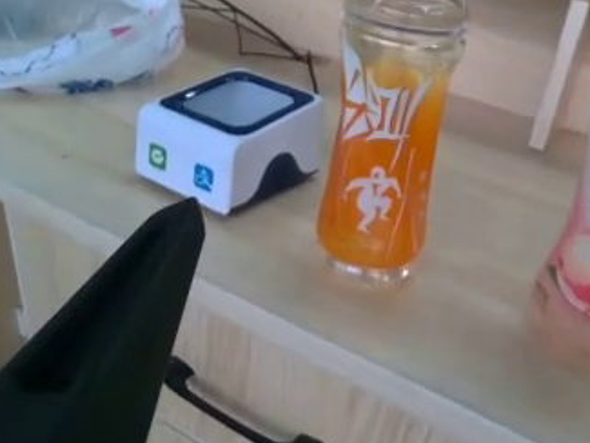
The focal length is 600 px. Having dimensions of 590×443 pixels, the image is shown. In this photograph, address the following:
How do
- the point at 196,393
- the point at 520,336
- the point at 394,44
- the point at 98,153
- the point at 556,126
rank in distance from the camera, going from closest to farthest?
the point at 394,44 → the point at 520,336 → the point at 196,393 → the point at 98,153 → the point at 556,126

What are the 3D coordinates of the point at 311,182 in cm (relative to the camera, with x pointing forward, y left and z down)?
(49.5, -1.4, -3.1)

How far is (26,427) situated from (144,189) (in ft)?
1.354

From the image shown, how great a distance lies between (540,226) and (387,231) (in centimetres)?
19.1

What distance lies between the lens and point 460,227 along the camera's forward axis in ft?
1.494

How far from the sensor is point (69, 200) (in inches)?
17.90

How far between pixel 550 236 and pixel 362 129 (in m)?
0.228

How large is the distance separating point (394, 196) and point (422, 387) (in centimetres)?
10.6

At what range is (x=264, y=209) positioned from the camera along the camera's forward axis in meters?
0.456

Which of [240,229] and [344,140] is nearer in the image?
[344,140]

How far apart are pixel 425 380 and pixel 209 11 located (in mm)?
762

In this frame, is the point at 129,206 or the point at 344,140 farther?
the point at 129,206

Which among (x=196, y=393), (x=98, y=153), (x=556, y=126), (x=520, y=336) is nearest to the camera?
(x=520, y=336)

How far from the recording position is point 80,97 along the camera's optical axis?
623mm

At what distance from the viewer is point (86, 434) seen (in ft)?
0.254

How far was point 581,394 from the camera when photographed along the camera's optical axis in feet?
0.995

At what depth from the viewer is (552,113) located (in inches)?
23.35

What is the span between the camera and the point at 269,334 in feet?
1.154

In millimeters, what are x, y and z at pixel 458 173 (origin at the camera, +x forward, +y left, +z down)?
(541, -152, -45)

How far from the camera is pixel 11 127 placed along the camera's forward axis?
0.551 meters

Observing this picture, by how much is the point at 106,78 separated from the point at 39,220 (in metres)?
0.228

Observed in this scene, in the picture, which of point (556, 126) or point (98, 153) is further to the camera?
point (556, 126)

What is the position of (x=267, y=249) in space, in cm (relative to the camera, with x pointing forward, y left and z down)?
(41.4, 1.8, 2.0)
